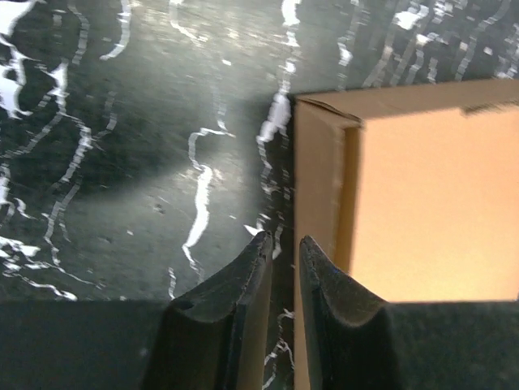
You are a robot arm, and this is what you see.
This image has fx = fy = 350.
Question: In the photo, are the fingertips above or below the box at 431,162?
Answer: The fingertips appear below the box at 431,162 in the photo.

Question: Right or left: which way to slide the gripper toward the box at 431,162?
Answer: From what I can see, right.

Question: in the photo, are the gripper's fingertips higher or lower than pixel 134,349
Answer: In the photo, the gripper's fingertips appear higher than pixel 134,349.

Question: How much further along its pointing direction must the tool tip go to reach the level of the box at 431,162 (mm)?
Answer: The box at 431,162: 43 millimetres.

